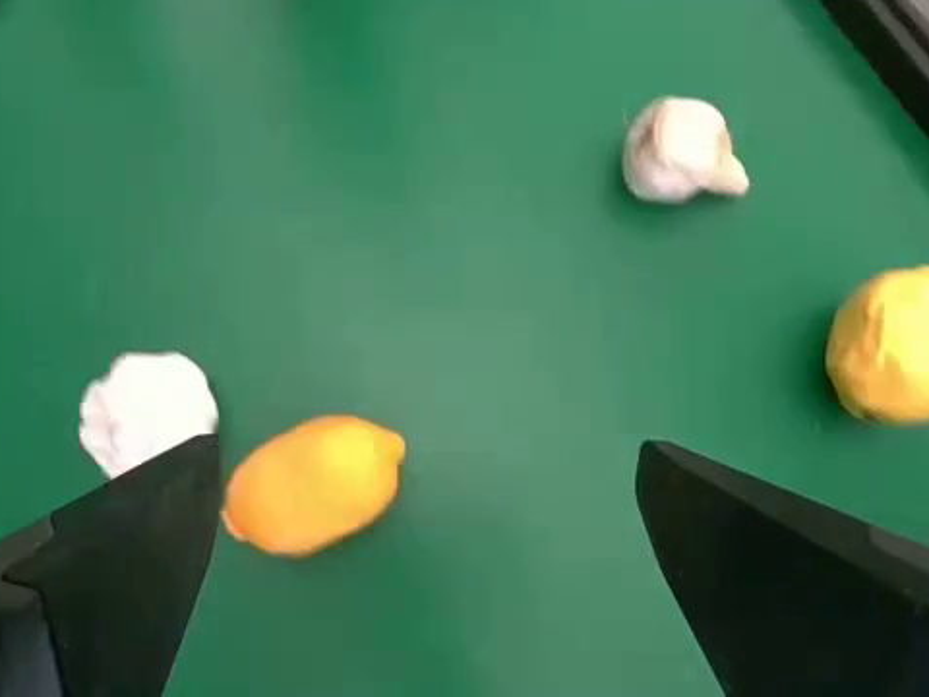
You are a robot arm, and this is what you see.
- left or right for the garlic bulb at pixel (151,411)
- The garlic bulb at pixel (151,411)? left.
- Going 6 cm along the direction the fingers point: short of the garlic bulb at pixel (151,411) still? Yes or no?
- yes
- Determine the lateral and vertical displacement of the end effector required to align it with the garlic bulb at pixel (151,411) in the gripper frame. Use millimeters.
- To center the garlic bulb at pixel (151,411) on the tool axis, the gripper moves 102 mm to the left and 58 mm down.
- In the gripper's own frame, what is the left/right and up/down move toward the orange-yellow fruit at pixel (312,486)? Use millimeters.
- It's 34 mm to the left and 79 mm down in the gripper's frame.
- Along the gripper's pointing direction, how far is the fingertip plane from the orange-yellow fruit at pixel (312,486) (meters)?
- Roughly 0.114 m ahead of the tips.
